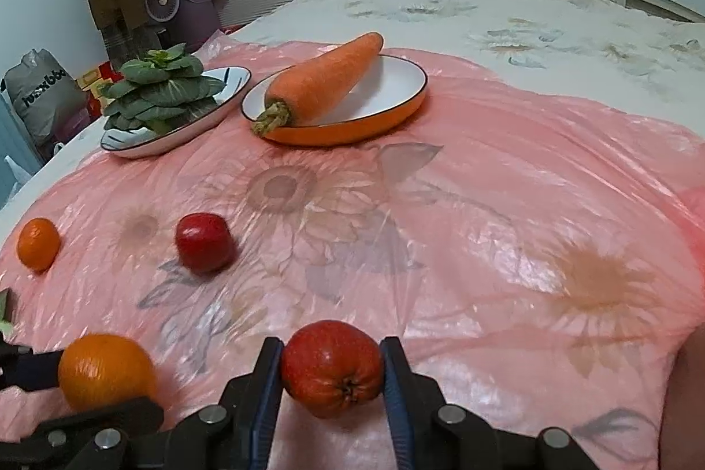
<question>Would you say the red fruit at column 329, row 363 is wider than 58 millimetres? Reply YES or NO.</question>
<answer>NO</answer>
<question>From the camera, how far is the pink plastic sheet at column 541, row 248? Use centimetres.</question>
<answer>16.1 centimetres</answer>
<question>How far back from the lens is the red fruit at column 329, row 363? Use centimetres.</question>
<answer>9.9 centimetres</answer>
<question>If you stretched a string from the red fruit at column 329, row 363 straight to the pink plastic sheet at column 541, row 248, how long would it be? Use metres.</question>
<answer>0.130 metres</answer>
